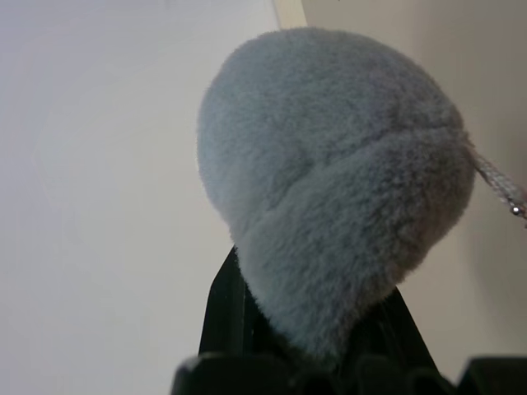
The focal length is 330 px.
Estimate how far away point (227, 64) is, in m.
0.076
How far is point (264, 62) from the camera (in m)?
0.068
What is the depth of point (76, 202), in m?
0.456
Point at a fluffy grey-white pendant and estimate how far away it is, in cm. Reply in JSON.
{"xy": [329, 180], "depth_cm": 5.7}
